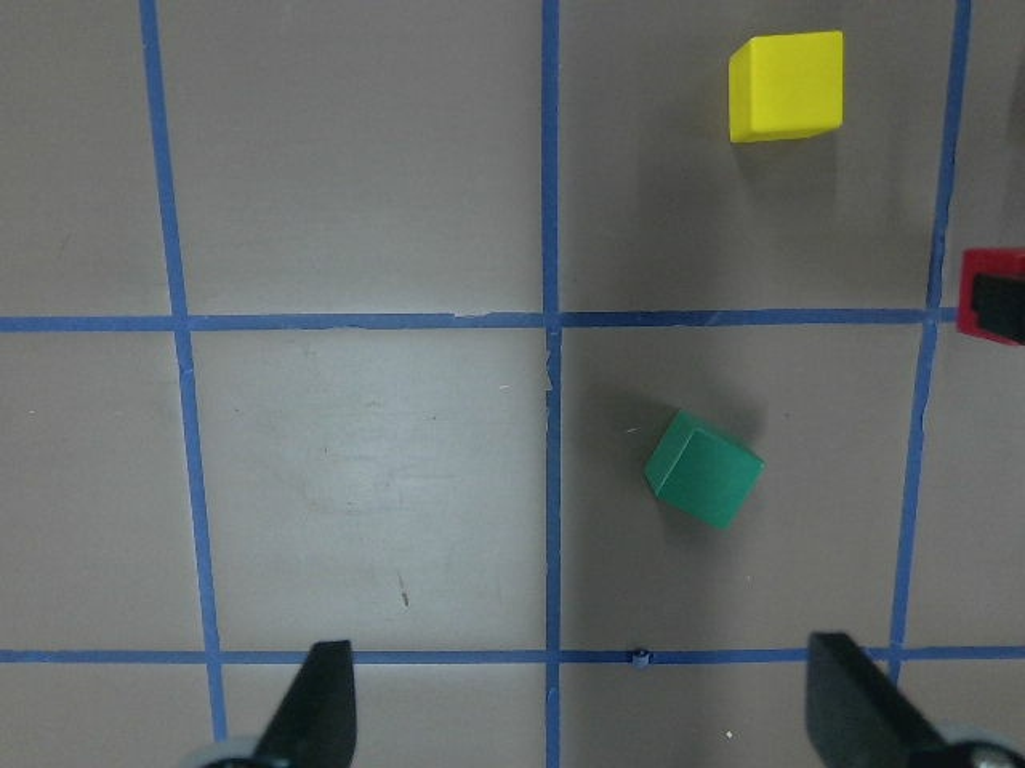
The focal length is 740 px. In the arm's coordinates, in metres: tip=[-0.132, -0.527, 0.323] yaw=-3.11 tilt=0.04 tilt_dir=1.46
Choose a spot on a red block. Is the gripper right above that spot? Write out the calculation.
Red block: at (995, 264)
Spot straight below the gripper: (542, 396)
Offset right in the image ≈ 0.247 m
Offset up in the image ≈ 0.078 m
Image right, in the arm's axes = (cos(yaw), sin(yaw)) = (cos(-3.11), sin(-3.11)) = (-1.000, -0.032)
Image up, in the arm's axes = (-sin(yaw), cos(yaw)) = (0.032, -1.000)
Move = offset right × image right + offset up × image up = 0.247 × (-1.000, -0.032) + 0.078 × (0.032, -1.000) = (-0.245, -0.086) m
New position = tip + move = (-0.132, -0.527) + (-0.245, -0.086) = (-0.377, -0.613) m
Distance to move = √((-0.245)² + (-0.086)²) = 0.260 m
Lined up (within 0.02 m)? 0.260 ≥ 0.02, so no
